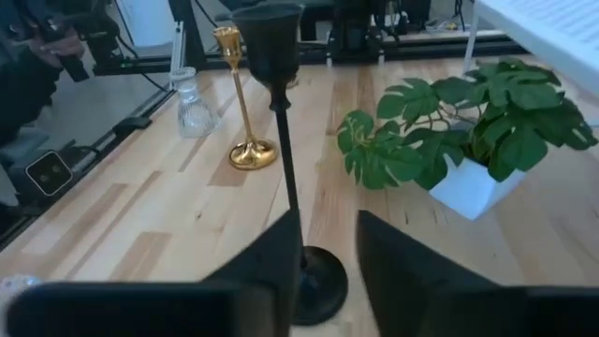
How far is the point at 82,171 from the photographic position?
0.409m

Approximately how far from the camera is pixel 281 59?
13.1cm

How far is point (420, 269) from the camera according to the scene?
0.063 meters

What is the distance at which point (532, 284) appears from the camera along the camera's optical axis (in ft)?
0.762

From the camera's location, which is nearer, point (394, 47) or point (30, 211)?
point (30, 211)

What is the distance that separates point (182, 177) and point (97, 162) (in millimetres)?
148

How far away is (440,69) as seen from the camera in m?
0.577

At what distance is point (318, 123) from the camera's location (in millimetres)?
462

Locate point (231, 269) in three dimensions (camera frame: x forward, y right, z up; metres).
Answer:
(0.064, -0.015, -0.021)

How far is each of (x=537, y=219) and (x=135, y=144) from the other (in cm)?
51.4

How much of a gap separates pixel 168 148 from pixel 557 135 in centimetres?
44.0

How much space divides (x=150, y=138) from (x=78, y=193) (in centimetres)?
13.4

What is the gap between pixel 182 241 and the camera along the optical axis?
30.0cm

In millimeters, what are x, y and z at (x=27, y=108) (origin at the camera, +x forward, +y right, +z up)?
(607, -551, 125)

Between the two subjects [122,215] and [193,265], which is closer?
[193,265]

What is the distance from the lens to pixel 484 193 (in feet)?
0.823

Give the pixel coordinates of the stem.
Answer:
[284,154]

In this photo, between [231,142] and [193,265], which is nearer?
[193,265]
